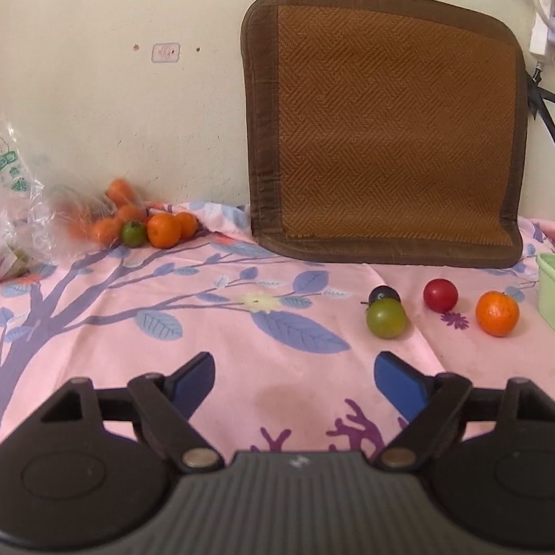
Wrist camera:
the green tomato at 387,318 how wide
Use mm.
~27 mm
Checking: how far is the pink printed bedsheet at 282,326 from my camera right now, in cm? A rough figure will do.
~23 cm
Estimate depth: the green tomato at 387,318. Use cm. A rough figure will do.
~22 cm
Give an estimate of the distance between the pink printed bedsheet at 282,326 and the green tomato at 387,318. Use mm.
~71 mm
